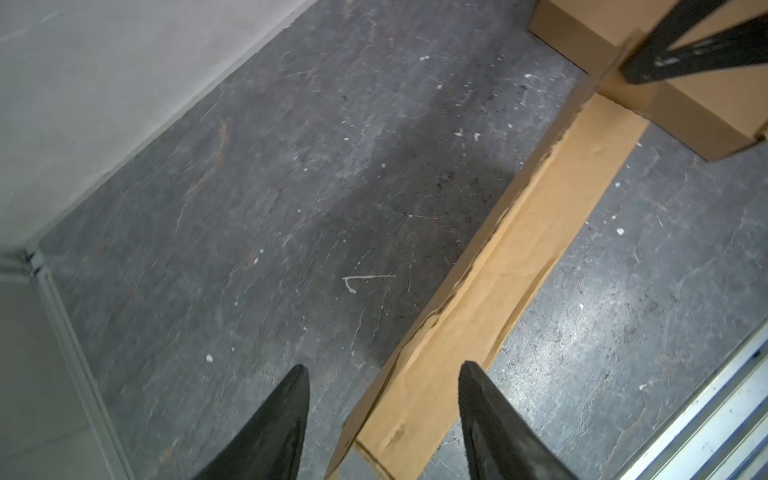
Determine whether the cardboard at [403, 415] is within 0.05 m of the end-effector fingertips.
nope
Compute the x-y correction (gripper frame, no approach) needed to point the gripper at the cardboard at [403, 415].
right by 0.014 m; down by 0.081 m
